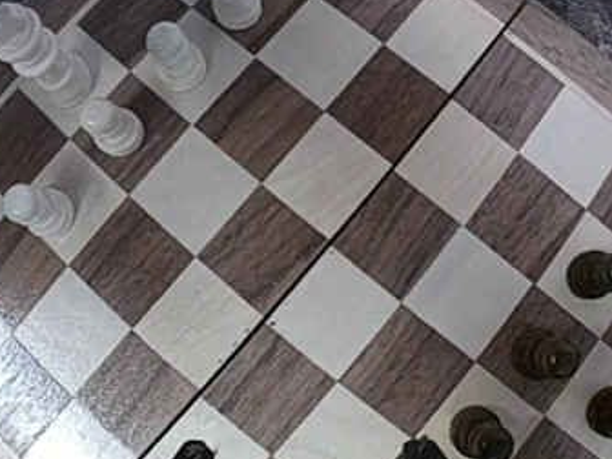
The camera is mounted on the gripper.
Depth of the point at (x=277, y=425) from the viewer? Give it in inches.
7.3 inches
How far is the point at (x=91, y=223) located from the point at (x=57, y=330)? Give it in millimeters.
37 millimeters
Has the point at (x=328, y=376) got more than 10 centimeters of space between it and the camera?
Yes
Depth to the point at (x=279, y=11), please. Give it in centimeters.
20.1 centimeters
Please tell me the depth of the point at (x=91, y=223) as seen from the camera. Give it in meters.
0.194 meters
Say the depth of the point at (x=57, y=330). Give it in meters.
0.190 meters
